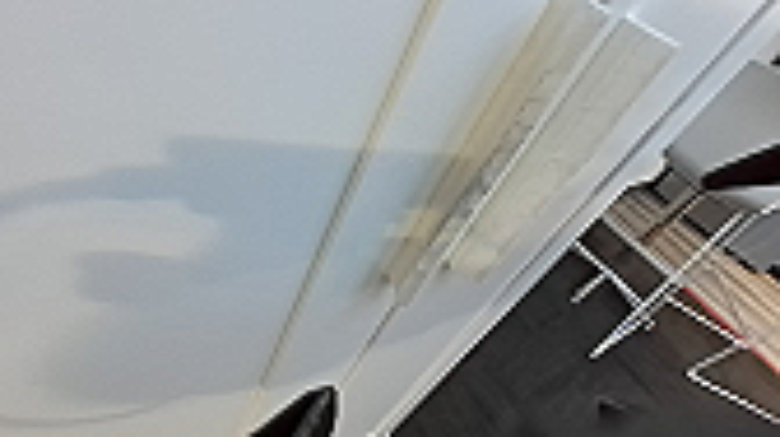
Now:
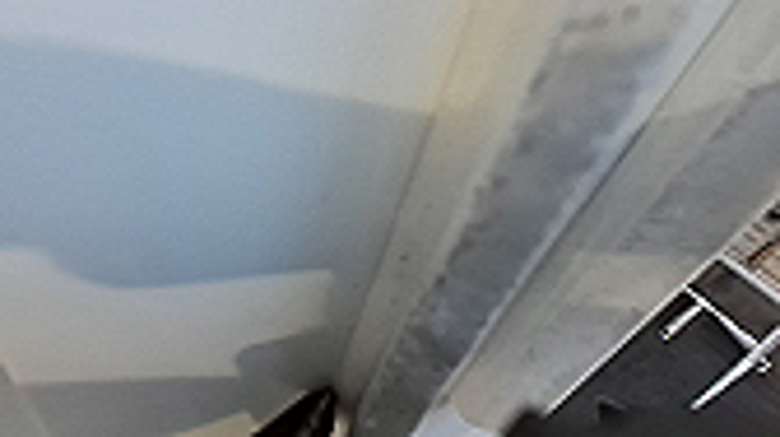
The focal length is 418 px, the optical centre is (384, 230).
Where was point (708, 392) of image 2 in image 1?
[602, 345]
